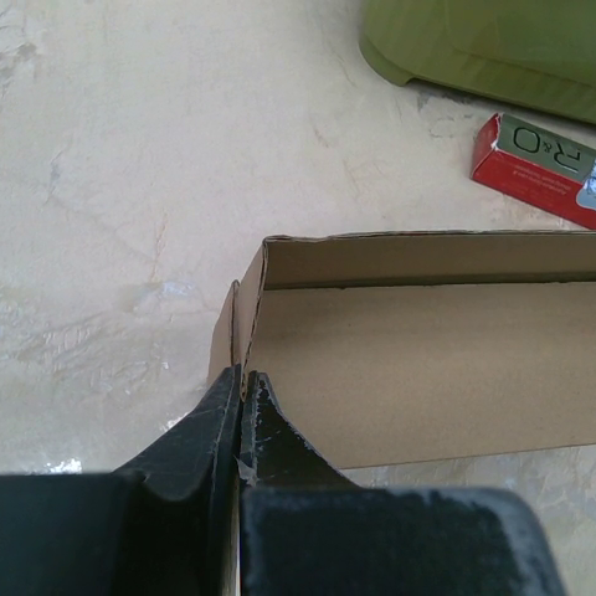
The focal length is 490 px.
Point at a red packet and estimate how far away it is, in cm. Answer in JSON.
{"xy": [563, 168], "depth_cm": 40.5}
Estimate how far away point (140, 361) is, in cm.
33.1
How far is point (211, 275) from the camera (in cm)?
36.2
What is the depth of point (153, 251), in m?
0.361
